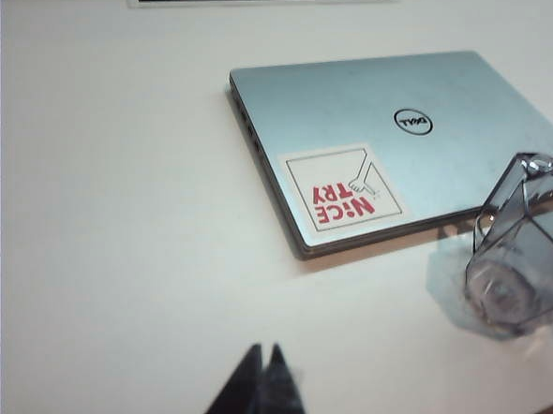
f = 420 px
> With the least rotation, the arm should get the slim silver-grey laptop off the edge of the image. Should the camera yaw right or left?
Left
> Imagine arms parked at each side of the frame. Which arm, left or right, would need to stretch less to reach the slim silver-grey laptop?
Right
